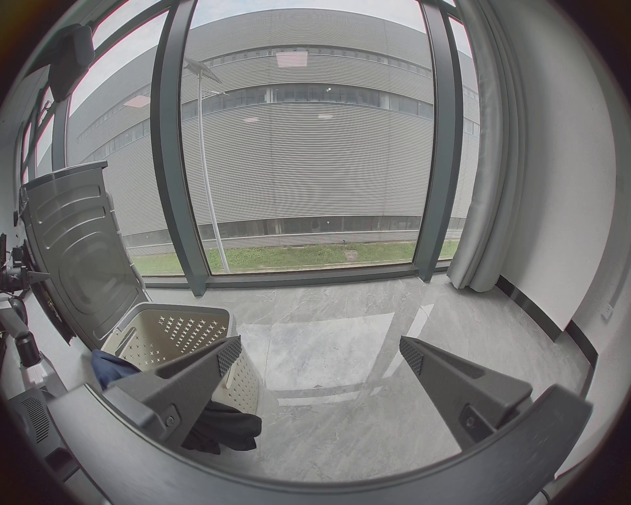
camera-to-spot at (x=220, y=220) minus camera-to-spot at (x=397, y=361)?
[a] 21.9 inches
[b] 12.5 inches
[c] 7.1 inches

[b]

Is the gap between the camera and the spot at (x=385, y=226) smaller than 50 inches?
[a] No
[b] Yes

[b]

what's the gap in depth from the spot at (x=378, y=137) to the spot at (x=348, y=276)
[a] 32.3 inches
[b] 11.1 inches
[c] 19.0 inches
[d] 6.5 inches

[b]

